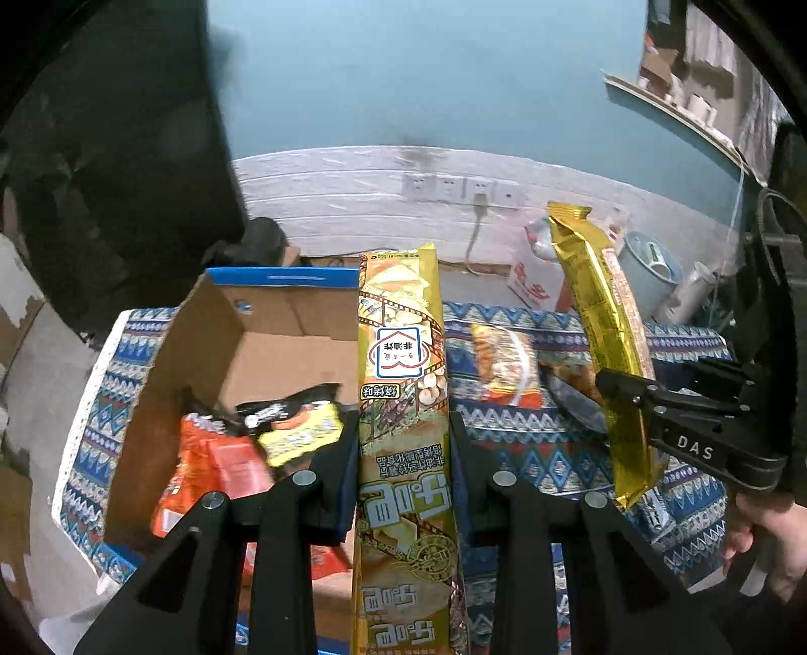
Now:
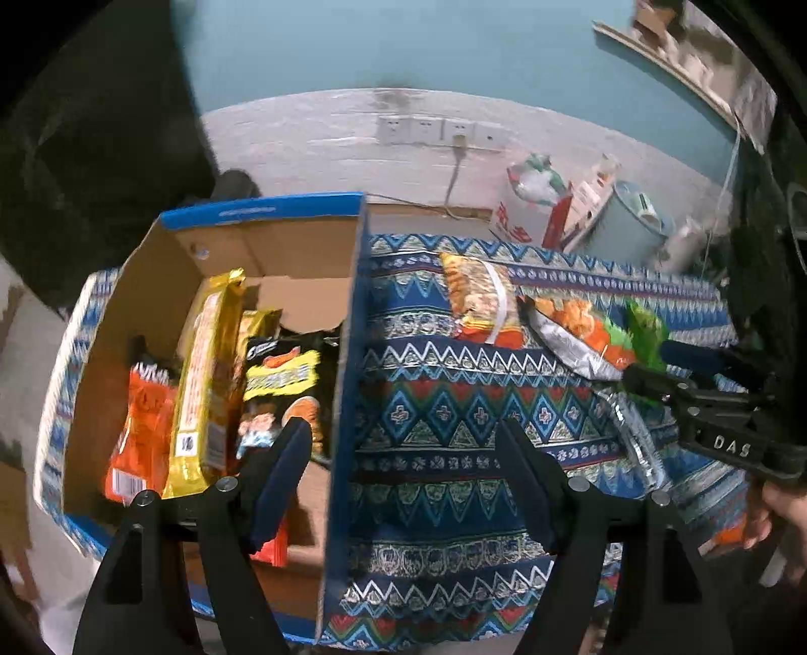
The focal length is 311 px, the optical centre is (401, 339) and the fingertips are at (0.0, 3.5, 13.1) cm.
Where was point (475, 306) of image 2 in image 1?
[501, 373]
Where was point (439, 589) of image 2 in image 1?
[463, 619]
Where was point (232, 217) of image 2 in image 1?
[281, 281]
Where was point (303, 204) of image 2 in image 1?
[350, 276]
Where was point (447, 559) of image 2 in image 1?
[471, 593]
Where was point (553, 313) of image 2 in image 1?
[569, 377]
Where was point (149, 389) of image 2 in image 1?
[203, 437]
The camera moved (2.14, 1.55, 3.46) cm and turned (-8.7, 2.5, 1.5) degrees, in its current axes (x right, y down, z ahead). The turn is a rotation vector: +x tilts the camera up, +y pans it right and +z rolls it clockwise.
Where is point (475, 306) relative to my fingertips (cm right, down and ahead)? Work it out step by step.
Match in image 1: (501, 373)
Lens distortion: too large to triangulate
Depth by eye ~ 27.2 cm
Right of the camera ~ 6.6 cm
Down from the camera ~ -3.0 cm
From the fingertips = (right, down, depth) - fingertips = (6.6, -3.0, 27.2) - (0.0, 3.5, 13.1) = (6.6, -6.5, 14.1) cm
If I closed now, would that point be between the fingertips? no
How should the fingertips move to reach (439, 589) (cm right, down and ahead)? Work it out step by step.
Match in image 1: (463, 619)
Lens distortion: too large to triangulate
Depth by eye ~ 17.7 cm
Right of the camera ~ 2.9 cm
Down from the camera ~ 18.9 cm
From the fingertips = (right, down, depth) - fingertips = (2.9, 18.9, 17.7) - (0.0, 3.5, 13.1) = (2.9, 15.4, 4.6) cm
If I closed now, would that point be between the fingertips? no
